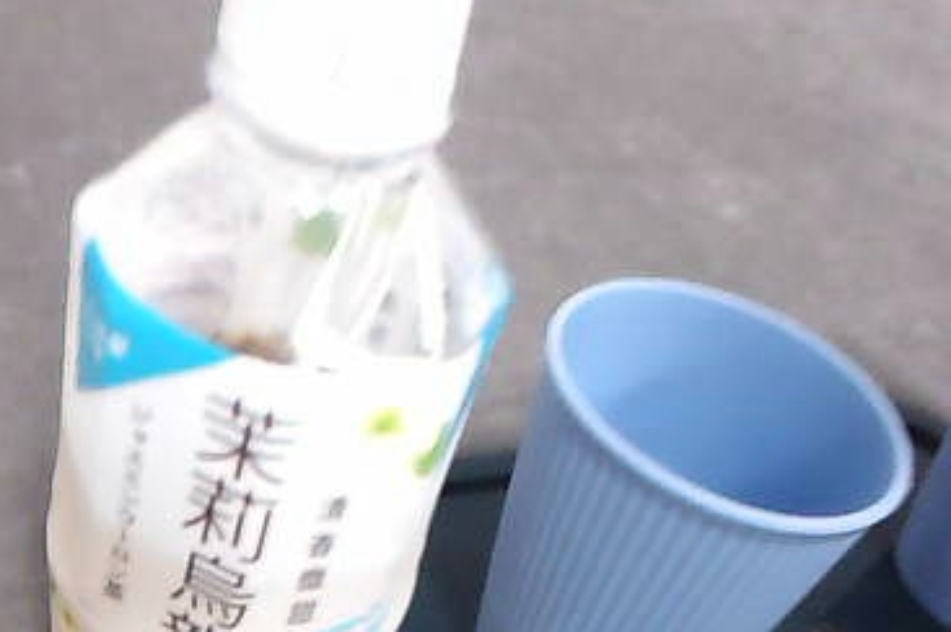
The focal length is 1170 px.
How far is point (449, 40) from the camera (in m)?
0.146
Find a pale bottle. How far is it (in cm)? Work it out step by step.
Location: (260, 519)
Opposite edges: (60, 426), (452, 456)
Size in the image = √((452 − 60)² + (456 − 426)²) = 393 px
True size ≈ 5.9 cm
Depth = focal length × true size / size in the image = 1170 × 5.9 / 393 = 17.6 cm
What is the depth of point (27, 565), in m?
0.331
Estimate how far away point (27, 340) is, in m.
0.402
